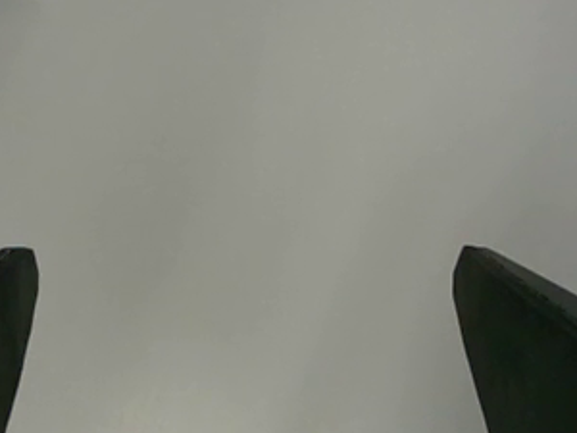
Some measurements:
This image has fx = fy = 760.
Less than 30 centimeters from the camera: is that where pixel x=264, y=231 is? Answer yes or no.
No
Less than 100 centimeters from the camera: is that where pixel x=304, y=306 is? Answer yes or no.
Yes
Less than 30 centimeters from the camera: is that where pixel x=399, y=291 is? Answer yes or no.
No
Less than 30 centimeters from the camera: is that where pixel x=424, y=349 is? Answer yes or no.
No
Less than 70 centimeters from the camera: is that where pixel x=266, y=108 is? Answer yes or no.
Yes
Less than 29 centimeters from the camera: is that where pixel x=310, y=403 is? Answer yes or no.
No
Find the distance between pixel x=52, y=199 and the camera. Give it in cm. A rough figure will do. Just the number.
51
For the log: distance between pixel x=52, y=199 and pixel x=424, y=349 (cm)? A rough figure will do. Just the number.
27
